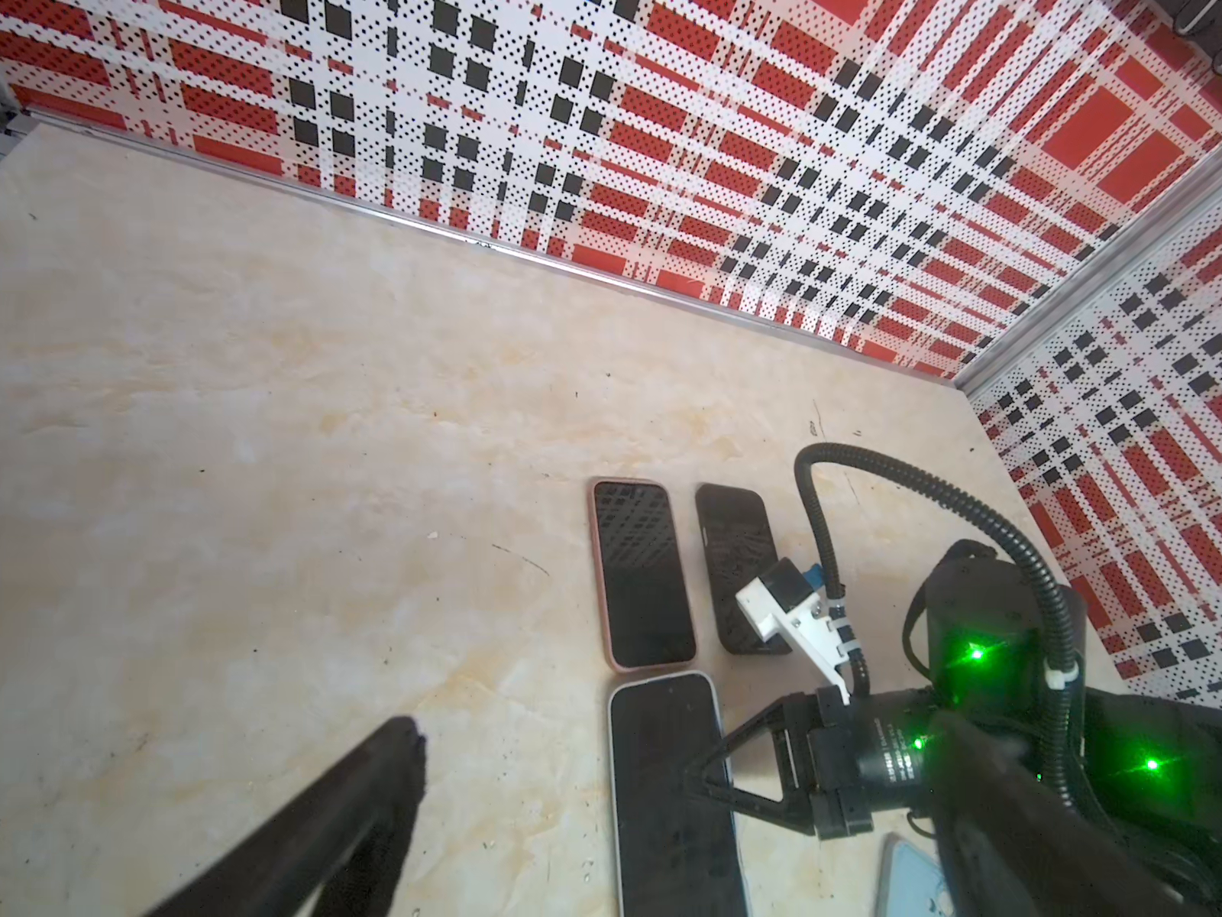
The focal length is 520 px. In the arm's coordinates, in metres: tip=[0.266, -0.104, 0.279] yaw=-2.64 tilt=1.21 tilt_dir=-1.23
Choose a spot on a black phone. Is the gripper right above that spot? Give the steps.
Black phone: pixel (741, 555)
Where the gripper would land: (476, 873)
Error right in the picture ≈ 0.179 m
Error up in the picture ≈ 0.216 m
Picture right, in the arm's axes = (cos(yaw), sin(yaw)) = (cos(-2.64), sin(-2.64)) = (-0.877, -0.481)
Picture up, in the arm's axes = (-sin(yaw), cos(yaw)) = (0.481, -0.877)
Move = error right * picture right + error up * picture up = 0.179 * (-0.877, -0.481) + 0.216 * (0.481, -0.877) = (-0.053, -0.276) m
Target = tip + move = (0.266, -0.104) + (-0.053, -0.276) = (0.213, -0.380) m
Distance to move = sqrt((-0.053)^2 + (-0.276)^2) = 0.281 m
Lined up (within 0.02 m)? 0.281 >= 0.02, so no
